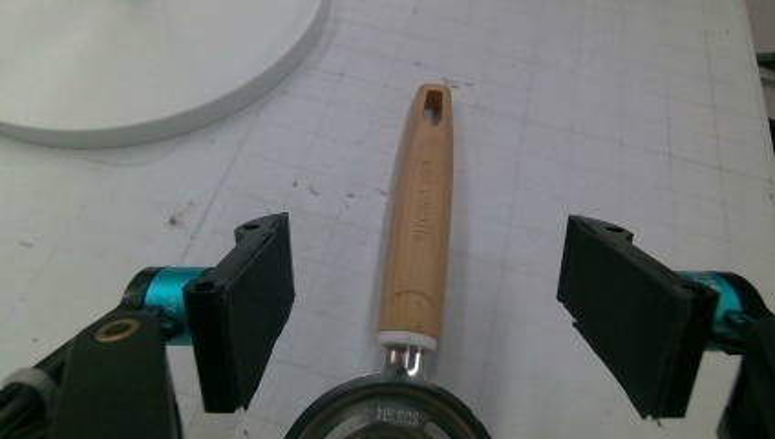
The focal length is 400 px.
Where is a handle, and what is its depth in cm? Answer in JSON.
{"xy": [417, 238], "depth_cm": 14.6}
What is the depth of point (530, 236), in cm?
17.1
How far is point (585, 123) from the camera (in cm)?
19.9
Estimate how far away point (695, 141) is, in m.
0.197
